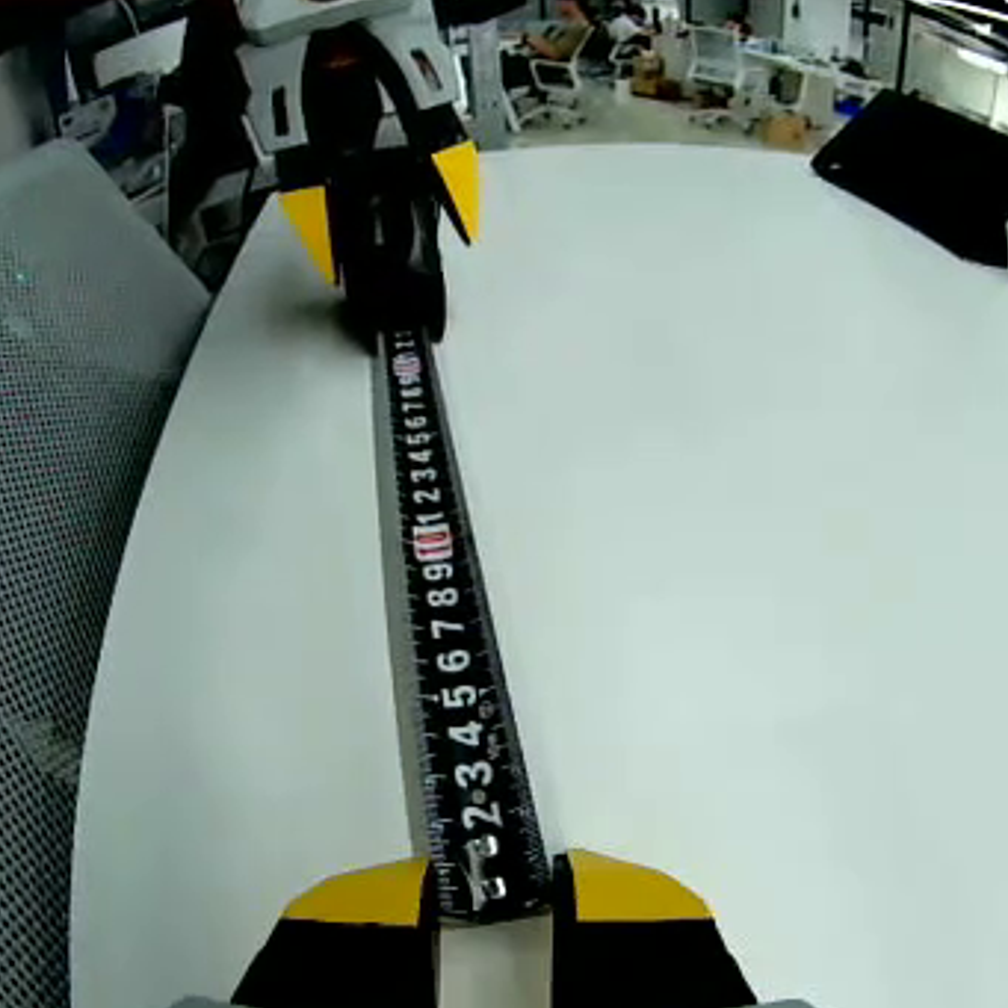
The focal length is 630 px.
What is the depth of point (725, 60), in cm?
271.9
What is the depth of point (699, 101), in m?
2.945
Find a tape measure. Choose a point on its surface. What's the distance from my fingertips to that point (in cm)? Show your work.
Where the fingertips would meet: at (514, 835), depth ~ 12.5 cm
Tape measure: at (480, 811), depth ~ 12.8 cm
Forward = object depth - fingertip depth = 12.8 - 12.5 = 0.3 cm
Right of the fingertips ~ -0.7 cm
Down from the fingertips ~ -0.5 cm
Straight-line distance = sqrt(forward**2 + right**2 + down**2) = sqrt(0.3**2 + (-0.7)**2 + (-0.5)**2) = 0.9 cm
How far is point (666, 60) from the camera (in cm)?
287.8
